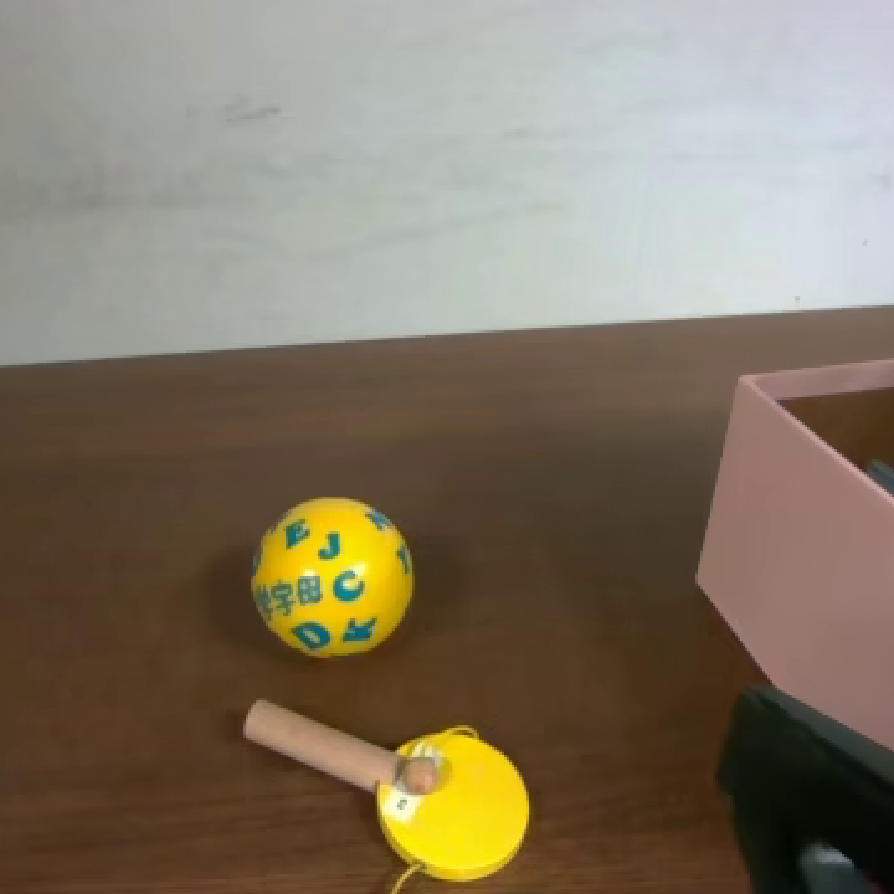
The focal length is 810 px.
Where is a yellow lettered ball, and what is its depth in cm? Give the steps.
Pixel: (331, 567)
Edges: (331, 497), (331, 656)
Size in pixels = 656 - 497 = 159 px
Actual size ≈ 6.4 cm
Depth = focal length × actual size / size in pixels = 810 × 6.4 / 159 = 32.6 cm
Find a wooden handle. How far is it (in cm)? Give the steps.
Pixel: (281, 731)
Edges: (246, 717), (396, 778)
Size in pixels = √((396 - 246)² + (778 - 717)²) = 162 px
Actual size ≈ 5.8 cm
Depth = focal length × actual size / size in pixels = 810 × 5.8 / 162 = 29.0 cm
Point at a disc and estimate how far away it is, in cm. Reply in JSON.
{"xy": [453, 828], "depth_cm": 25.6}
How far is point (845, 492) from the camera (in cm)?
25.3
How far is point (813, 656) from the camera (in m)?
0.28
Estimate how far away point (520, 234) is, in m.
0.59
